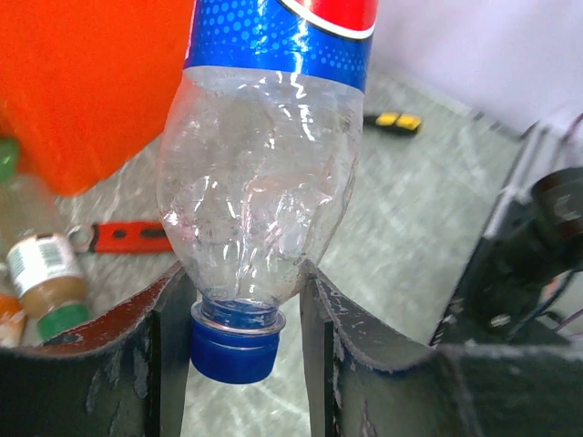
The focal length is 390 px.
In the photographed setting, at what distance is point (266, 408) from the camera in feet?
1.12

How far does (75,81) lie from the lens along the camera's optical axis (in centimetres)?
31.8

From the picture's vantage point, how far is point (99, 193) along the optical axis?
0.43 m

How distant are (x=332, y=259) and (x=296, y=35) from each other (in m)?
0.35

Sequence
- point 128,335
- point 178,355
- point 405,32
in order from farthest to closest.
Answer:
point 405,32 > point 178,355 > point 128,335

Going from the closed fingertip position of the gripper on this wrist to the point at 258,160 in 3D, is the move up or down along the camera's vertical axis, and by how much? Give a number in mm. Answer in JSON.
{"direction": "up", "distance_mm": 34}

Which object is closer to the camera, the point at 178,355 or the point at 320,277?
the point at 178,355

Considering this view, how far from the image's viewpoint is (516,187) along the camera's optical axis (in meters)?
0.55

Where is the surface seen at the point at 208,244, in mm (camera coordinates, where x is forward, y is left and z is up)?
(108, 23, -7)

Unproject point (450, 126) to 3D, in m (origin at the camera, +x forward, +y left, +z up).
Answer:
(0.608, -0.239, 0.140)

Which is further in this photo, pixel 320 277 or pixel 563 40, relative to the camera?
pixel 563 40

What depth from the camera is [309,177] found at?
0.11m

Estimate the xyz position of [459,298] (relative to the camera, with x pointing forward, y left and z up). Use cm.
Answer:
(43.7, -18.2, -8.7)

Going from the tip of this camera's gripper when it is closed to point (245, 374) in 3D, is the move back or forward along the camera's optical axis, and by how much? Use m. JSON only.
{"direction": "back", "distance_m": 0.030}

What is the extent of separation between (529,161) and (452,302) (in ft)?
0.94

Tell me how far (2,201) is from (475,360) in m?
0.43

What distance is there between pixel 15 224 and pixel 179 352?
1.096ft

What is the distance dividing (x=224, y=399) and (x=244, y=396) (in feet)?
0.06

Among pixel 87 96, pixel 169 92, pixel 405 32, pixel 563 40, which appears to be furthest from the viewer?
pixel 405 32

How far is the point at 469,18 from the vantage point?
59.4cm

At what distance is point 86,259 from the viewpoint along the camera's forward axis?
1.252 ft

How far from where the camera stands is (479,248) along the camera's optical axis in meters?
0.48

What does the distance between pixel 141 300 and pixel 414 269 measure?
399 millimetres

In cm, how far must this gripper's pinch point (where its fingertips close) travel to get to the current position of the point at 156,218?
30.5

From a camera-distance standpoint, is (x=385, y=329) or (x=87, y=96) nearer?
(x=385, y=329)

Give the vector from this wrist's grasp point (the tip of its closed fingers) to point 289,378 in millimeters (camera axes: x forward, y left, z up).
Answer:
(212, -13, -129)

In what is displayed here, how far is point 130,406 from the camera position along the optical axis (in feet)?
0.20
